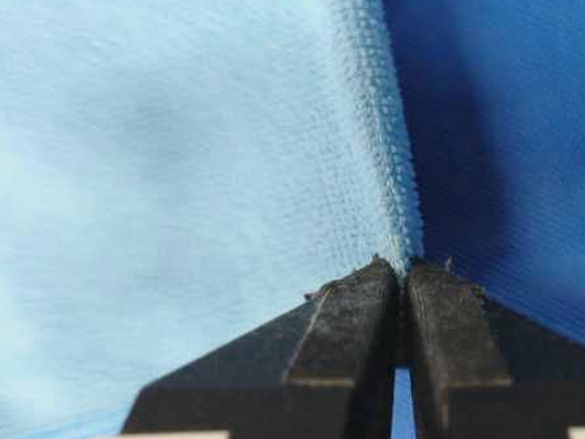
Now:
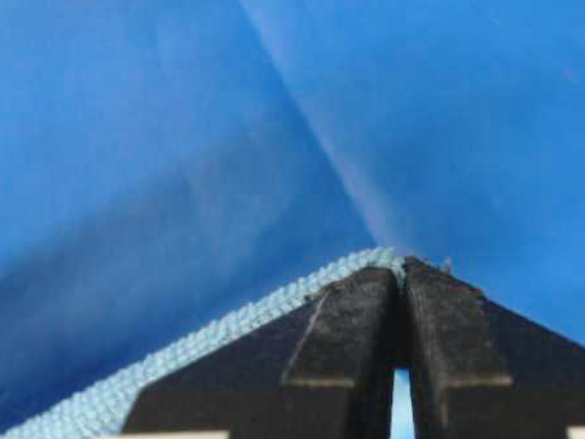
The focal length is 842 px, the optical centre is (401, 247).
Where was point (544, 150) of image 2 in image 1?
out of view
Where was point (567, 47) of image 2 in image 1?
out of view
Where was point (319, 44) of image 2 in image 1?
out of view
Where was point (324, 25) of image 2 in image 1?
out of view
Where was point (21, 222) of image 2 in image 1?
out of view
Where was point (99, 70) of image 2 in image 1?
out of view
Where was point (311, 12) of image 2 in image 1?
out of view
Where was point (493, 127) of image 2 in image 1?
out of view
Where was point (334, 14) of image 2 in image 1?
out of view
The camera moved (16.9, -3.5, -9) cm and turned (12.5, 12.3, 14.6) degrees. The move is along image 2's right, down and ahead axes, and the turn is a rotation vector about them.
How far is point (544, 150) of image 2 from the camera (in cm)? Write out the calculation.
Same point in image 1: out of view, so can't triangulate
Estimated depth ~ 29.6 cm
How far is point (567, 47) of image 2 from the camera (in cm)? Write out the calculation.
Same point in image 1: out of view, so can't triangulate
Estimated depth ~ 30.5 cm
